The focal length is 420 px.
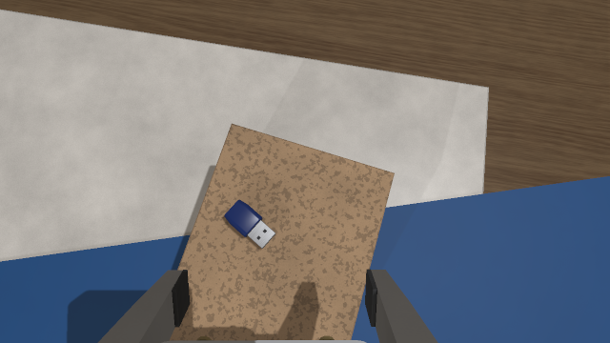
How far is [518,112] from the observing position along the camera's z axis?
1.26 metres

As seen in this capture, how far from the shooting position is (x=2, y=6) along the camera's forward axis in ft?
4.17

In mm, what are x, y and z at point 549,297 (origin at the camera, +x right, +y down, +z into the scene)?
(204, 106, 353)

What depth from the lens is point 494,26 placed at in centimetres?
132.6

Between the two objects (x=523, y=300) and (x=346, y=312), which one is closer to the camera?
(x=346, y=312)

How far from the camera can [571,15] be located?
1.35 m

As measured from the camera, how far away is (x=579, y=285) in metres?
0.36

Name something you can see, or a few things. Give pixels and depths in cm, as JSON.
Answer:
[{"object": "plug", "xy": [249, 223], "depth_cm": 24.7}, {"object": "box", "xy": [303, 250], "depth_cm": 25.5}]

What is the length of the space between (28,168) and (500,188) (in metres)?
1.16

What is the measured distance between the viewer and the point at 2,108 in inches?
14.68

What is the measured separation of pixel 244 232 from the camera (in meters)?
0.25

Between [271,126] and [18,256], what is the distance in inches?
9.21

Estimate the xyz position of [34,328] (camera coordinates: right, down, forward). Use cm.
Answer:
(-21.2, 12.3, 33.1)

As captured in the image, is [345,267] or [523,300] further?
[523,300]

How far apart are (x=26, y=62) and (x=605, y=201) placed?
535 millimetres

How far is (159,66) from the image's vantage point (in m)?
0.39

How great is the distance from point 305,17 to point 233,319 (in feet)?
3.94

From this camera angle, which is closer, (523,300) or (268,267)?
(268,267)
